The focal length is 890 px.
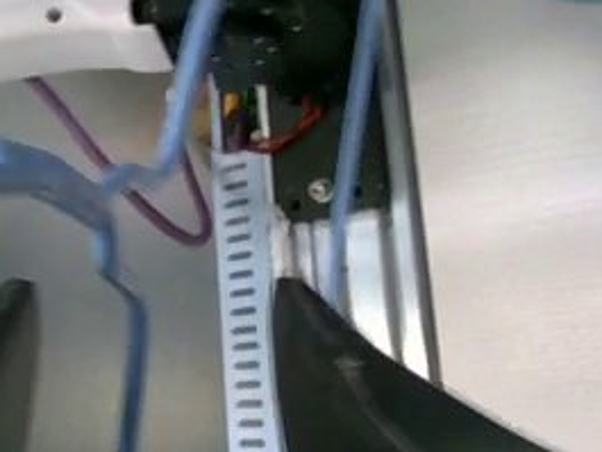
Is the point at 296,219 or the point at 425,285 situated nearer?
the point at 425,285

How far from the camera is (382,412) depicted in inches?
3.66

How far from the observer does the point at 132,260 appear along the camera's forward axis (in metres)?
0.589

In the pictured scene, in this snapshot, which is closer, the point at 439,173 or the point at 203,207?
the point at 439,173

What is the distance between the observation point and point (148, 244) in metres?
0.583

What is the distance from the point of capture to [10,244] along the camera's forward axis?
0.663 metres

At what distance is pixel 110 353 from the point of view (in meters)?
0.591

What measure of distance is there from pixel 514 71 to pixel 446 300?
0.395ft

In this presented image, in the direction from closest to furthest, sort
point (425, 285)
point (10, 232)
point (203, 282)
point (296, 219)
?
point (425, 285), point (296, 219), point (203, 282), point (10, 232)

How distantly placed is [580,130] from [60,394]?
0.381m

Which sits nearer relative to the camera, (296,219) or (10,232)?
(296,219)

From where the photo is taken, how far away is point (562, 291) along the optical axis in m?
0.436

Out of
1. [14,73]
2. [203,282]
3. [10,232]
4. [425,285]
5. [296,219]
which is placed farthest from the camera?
[10,232]

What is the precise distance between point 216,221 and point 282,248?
5.3cm

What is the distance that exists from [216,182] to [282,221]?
0.188ft

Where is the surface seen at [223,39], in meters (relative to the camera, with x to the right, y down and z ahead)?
(-0.036, -0.086, 0.405)

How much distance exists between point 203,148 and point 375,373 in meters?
0.471

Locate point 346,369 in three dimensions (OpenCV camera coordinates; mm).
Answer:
(5, 16, 104)

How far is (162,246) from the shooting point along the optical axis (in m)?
0.576

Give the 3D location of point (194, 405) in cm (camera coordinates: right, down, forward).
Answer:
(-6.6, 10.9, 54.6)

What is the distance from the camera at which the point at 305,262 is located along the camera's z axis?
512mm

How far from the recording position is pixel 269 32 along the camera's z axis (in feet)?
1.335

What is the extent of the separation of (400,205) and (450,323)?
6.7cm
